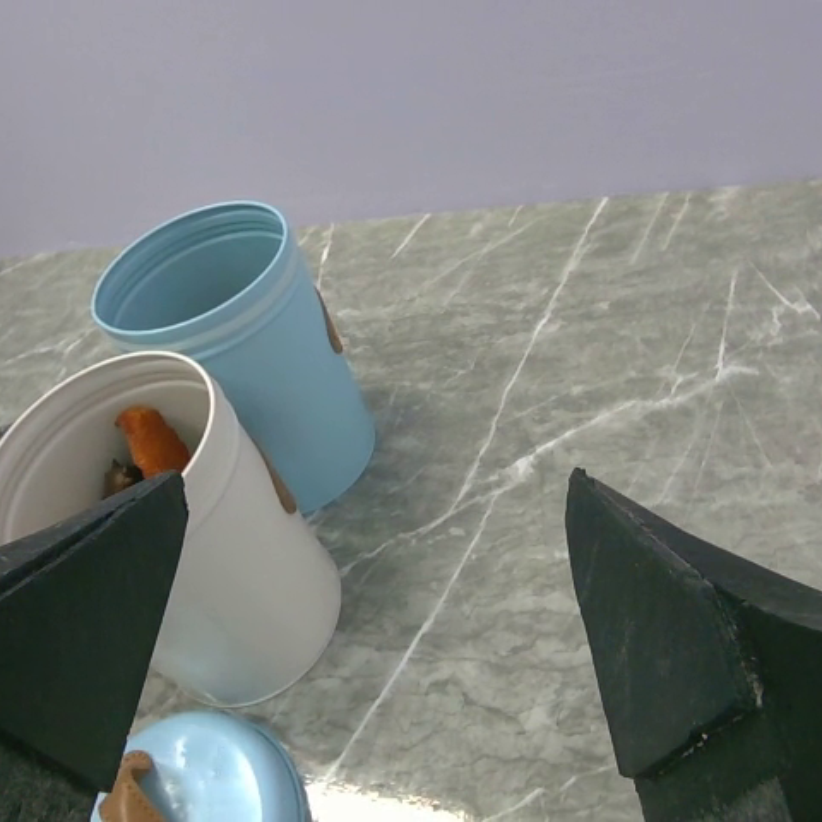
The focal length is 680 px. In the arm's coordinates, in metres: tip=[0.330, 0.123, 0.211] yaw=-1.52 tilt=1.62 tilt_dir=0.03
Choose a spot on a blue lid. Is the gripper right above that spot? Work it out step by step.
Blue lid: at (223, 769)
Going straight down, the gripper lands at: (510, 758)
Gap right in the picture ≈ -0.123 m
Gap up in the picture ≈ -0.004 m
Picture right, in the arm's axes = (cos(yaw), sin(yaw)) = (cos(-1.52), sin(-1.52)) = (0.051, -0.999)
Picture up, in the arm's axes = (-sin(yaw), cos(yaw)) = (0.999, 0.051)
Move = gap right × picture right + gap up × picture up = -0.123 × (0.051, -0.999) + (-0.004) × (0.999, 0.051) = (-0.010, 0.123) m
Goal = tip + move = (0.330, 0.123) + (-0.010, 0.123) = (0.320, 0.246) m
Distance to move = √((-0.010)² + 0.123²) = 0.123 m
Lined up (within 0.02 m)? 0.123 ≥ 0.02, so no
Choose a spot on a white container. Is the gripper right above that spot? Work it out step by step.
White container: at (254, 600)
Going straight down, the gripper lands at: (510, 758)
Gap right in the picture ≈ -0.096 m
Gap up in the picture ≈ 0.052 m
Picture right, in the arm's axes = (cos(yaw), sin(yaw)) = (cos(-1.52), sin(-1.52)) = (0.051, -0.999)
Picture up, in the arm's axes = (-sin(yaw), cos(yaw)) = (0.999, 0.051)
Move = gap right × picture right + gap up × picture up = -0.096 × (0.051, -0.999) + 0.052 × (0.999, 0.051) = (0.047, 0.099) m
Goal = tip + move = (0.330, 0.123) + (0.047, 0.099) = (0.377, 0.222) m
Distance to move = √(0.047² + 0.099²) = 0.110 m
Lined up (within 0.02 m)? 0.110 ≥ 0.02, so no
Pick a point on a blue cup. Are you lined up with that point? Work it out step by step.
Blue cup: at (178, 307)
Going straight down, the gripper lands at: (510, 758)
Gap right in the picture ≈ -0.152 m
Gap up in the picture ≈ 0.222 m
Picture right, in the arm's axes = (cos(yaw), sin(yaw)) = (cos(-1.52), sin(-1.52)) = (0.051, -0.999)
Picture up, in the arm's axes = (-sin(yaw), cos(yaw)) = (0.999, 0.051)
Move = gap right × picture right + gap up × picture up = -0.152 × (0.051, -0.999) + 0.222 × (0.999, 0.051) = (0.214, 0.163) m
Goal = tip + move = (0.330, 0.123) + (0.214, 0.163) = (0.544, 0.286) m
Distance to move = √(0.214² + 0.163²) = 0.269 m
Lined up (within 0.02 m)? 0.269 ≥ 0.02, so no
